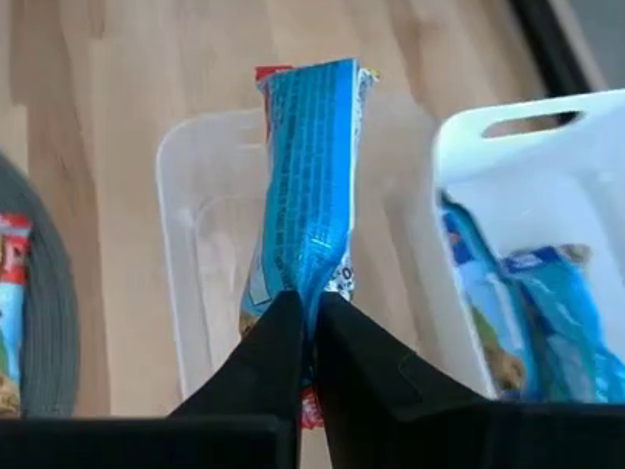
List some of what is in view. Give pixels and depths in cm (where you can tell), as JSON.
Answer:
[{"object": "slim blue shiny-wrapped bar", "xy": [307, 201], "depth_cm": 11.5}, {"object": "clear plastic tub", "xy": [196, 239]}, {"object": "white plastic bin", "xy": [621, 148], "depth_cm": 30.3}]

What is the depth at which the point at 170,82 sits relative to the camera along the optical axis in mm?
335

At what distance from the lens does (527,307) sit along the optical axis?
279mm

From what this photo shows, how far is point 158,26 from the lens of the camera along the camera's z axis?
34.8 centimetres

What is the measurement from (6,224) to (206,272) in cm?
12.0

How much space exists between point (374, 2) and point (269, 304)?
1.119ft

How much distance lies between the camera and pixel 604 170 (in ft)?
1.049

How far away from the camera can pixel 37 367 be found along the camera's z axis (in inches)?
10.43

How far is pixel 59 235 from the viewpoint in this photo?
291 millimetres

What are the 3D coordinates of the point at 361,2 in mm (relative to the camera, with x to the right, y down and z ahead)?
(36, -174, 377)

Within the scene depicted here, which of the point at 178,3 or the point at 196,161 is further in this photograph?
the point at 178,3

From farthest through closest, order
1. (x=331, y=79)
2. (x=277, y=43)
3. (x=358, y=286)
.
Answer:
(x=277, y=43) → (x=358, y=286) → (x=331, y=79)

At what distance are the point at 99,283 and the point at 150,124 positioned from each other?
111mm

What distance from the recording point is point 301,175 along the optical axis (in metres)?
0.119

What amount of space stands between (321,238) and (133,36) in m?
0.303

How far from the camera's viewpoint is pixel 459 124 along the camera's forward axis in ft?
0.858

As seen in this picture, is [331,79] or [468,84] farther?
[468,84]

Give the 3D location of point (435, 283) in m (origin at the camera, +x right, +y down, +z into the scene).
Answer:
(0.068, 0.027, 0.289)
